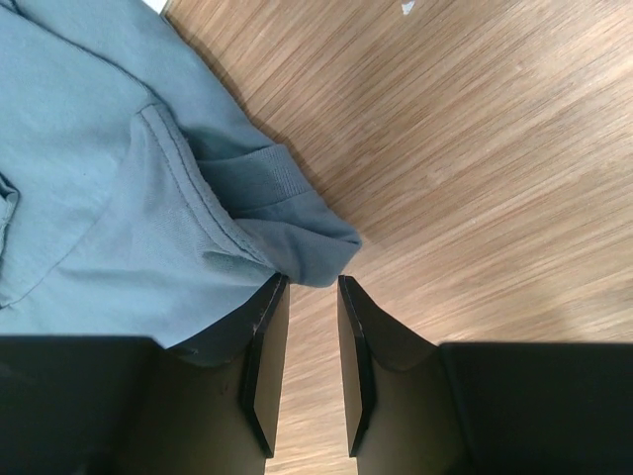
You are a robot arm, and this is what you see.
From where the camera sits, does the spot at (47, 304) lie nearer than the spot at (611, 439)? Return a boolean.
false
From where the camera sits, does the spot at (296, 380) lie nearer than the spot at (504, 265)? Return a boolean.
false
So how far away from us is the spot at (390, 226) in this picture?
about 15.6 centimetres
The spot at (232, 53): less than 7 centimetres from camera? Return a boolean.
false
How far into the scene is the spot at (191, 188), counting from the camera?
about 15.3 centimetres
